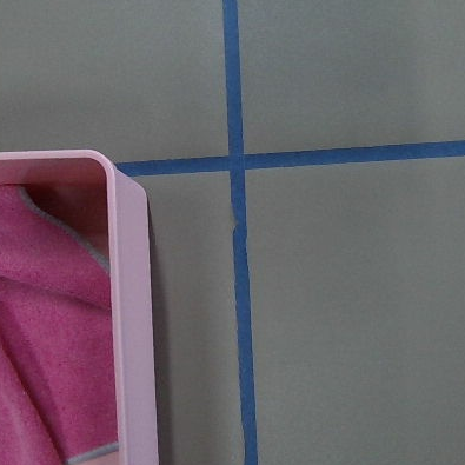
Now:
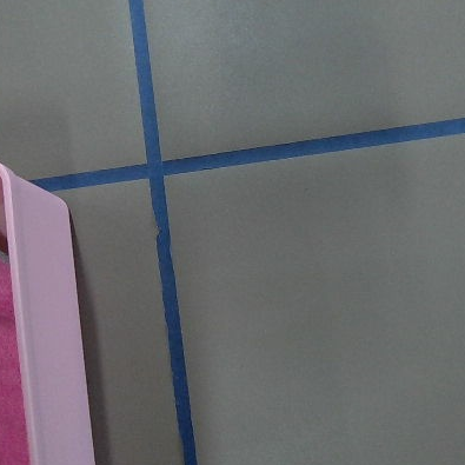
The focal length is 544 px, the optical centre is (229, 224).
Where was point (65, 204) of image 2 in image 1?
[144, 191]
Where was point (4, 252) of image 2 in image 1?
[82, 236]
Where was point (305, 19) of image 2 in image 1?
[402, 19]
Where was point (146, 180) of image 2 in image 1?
[227, 172]
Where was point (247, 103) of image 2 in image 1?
[335, 101]
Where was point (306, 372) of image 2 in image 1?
[374, 376]
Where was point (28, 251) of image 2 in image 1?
[124, 244]
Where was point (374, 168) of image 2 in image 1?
[460, 179]
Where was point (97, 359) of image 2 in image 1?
[166, 346]
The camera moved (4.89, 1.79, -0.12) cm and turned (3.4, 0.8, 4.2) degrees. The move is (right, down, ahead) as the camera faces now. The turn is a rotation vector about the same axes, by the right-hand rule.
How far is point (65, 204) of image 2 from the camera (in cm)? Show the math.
Same point in image 1: (144, 191)
Lens distortion: small
Corrected for the turn = (144, 191) rotated by (-3.4, -0.8, -4.2) degrees = (135, 230)
Parallax in x = 135 - 65 = 70 px
Pixels from centre = 135 - 229 = -94 px
Depth = (focal length * move right - pixels from centre * move ahead) / parallax = (544 * 4.89 - (-94) * (-0.12)) / 70 = (2660.16 - 11.28) / 70 = 2648.88 / 70 = 37.8 cm
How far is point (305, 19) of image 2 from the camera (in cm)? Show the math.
Same point in image 1: (402, 19)
Lens distortion: small
Corrected for the turn = (402, 19) rotated by (-3.4, -0.8, -4.2) degrees = (376, 44)
Parallax in x = 376 - 305 = 71 px
Pixels from centre = 376 - 229 = 147 px
Depth = (focal length * move right - pixels from centre * move ahead) / parallax = (544 * 4.89 - 147 * (-0.12)) / 71 = (2660.16 - (-17.64)) / 71 = 2677.8 / 71 = 37.7 cm
